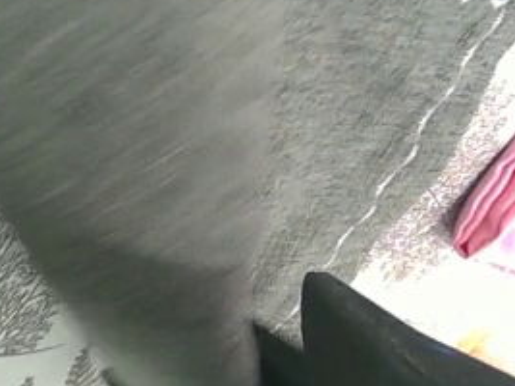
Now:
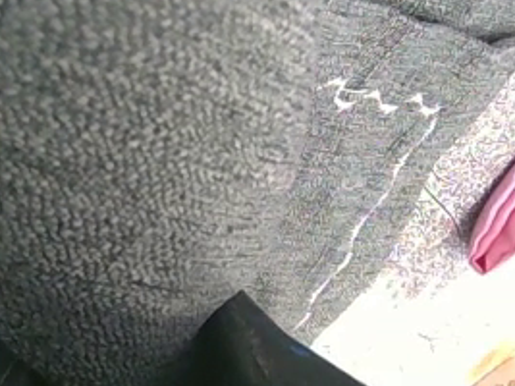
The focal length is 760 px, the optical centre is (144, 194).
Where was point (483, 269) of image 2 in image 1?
[466, 253]
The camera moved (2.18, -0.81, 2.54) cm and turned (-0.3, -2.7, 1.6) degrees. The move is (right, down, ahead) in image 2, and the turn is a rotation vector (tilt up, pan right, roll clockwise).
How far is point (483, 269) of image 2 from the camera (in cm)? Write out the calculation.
Same point in image 1: (466, 253)
Lens distortion: small
Without the rotation = (466, 253) rotated by (0.3, 2.7, -1.6) degrees = (511, 241)
Shift in x = 511 − 483 = 28 px
Pixels from centre = 511 − 144 = 367 px
Depth = (focal length × move right − pixels from centre × move ahead) ÷ shift = (760 × 2.18 − 367 × 2.54) ÷ 28 = (1656.8 − 932.18) ÷ 28 = 724.62 ÷ 28 = 25.9 cm
